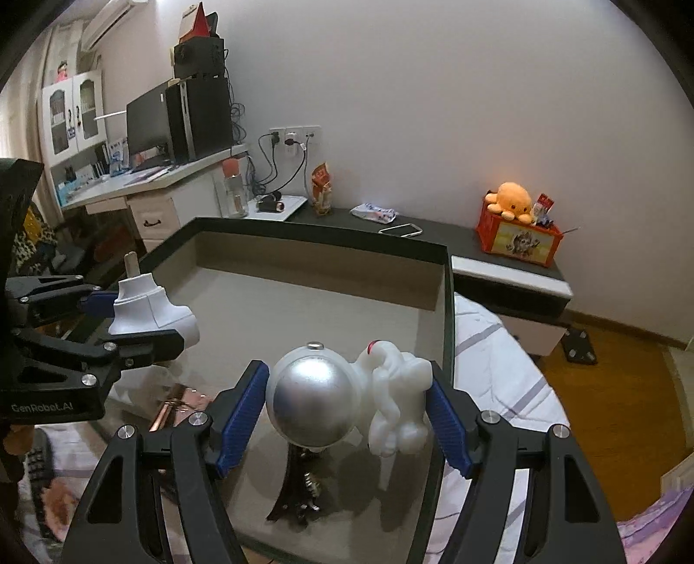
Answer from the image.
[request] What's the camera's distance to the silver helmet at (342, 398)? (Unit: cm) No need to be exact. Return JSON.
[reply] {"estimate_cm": 10}
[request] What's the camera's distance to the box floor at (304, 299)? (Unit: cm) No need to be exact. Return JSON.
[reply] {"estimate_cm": 25}
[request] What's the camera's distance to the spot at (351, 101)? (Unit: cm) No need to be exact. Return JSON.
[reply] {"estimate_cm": 87}
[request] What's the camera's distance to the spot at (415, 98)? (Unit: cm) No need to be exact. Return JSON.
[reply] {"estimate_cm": 80}
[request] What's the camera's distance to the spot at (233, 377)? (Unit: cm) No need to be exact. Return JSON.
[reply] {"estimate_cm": 18}
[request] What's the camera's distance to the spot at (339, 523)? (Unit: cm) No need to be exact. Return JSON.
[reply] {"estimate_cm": 11}
